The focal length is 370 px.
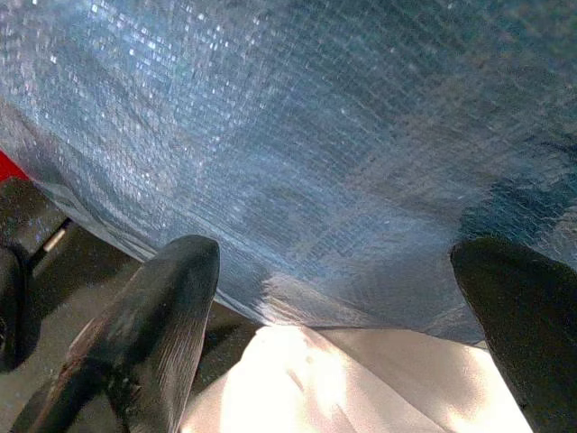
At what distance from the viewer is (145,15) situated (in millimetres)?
74

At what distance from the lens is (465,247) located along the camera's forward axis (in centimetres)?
9.4

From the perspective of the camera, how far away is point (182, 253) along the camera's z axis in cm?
8.0

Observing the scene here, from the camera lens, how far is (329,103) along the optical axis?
0.073 m

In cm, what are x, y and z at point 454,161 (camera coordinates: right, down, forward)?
(3.4, -1.1, 7.5)

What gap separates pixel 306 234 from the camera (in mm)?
117

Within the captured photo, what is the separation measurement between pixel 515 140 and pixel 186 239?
74 millimetres

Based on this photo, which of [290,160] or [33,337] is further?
[33,337]

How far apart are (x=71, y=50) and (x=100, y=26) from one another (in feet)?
0.064

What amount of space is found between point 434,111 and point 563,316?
0.142ft

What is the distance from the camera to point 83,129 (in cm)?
12.7

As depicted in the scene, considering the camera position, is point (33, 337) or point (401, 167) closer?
point (401, 167)

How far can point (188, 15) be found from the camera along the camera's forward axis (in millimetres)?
69

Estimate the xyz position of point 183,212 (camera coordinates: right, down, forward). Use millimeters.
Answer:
(-41, 0, 142)

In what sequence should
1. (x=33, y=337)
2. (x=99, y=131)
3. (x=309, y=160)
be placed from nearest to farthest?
(x=309, y=160) → (x=99, y=131) → (x=33, y=337)

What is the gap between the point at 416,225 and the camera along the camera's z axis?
0.097 meters

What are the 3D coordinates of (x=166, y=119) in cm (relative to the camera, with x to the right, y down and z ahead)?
(-3.2, -2.5, 9.5)

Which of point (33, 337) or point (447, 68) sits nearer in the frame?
point (447, 68)

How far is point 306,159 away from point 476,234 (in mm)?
49

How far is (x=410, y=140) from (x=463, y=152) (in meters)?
0.011

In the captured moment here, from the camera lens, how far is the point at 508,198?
8.2 centimetres

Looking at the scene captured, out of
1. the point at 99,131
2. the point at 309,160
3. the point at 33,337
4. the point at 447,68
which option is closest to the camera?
the point at 447,68

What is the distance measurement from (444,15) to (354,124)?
0.082ft
